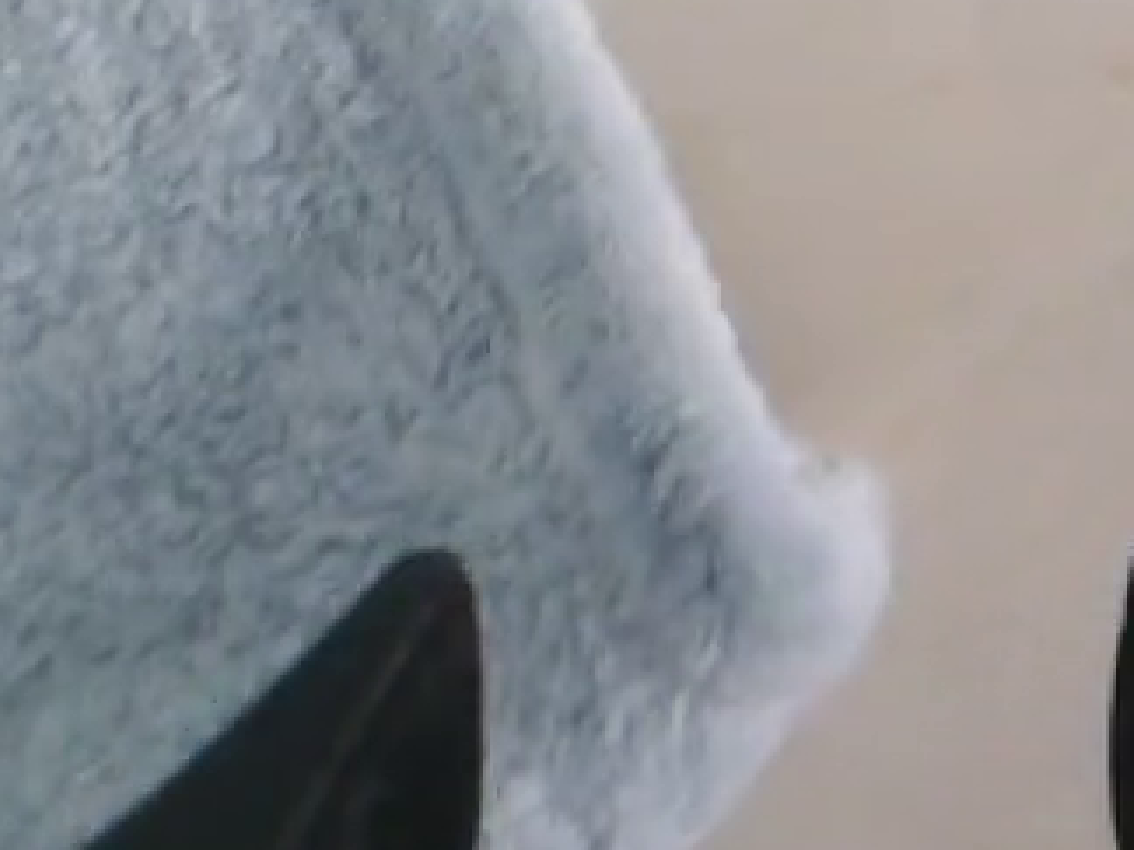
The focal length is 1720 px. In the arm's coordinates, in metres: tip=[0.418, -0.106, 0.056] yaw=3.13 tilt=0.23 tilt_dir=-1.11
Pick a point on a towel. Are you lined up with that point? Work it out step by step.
Towel: pixel (187, 229)
Going straight down, the gripper lands at: (849, 427)
Offset right in the image ≈ -0.069 m
Offset up in the image ≈ 0.020 m
Image right, in the arm's axes = (cos(yaw), sin(yaw)) = (cos(3.13), sin(3.13)) = (-1.000, 0.012)
Image up, in the arm's axes = (-sin(yaw), cos(yaw)) = (-0.012, -1.000)
Move = offset right × image right + offset up × image up = -0.069 × (-1.000, 0.012) + 0.020 × (-0.012, -1.000) = (0.069, -0.021) m
Target = tip + move = (0.418, -0.106) + (0.069, -0.021) = (0.487, -0.127) m
Length of the move = √(0.069² + (-0.021)²) = 0.072 m
Lined up (within 0.02 m)? 0.072 ≥ 0.02, so no
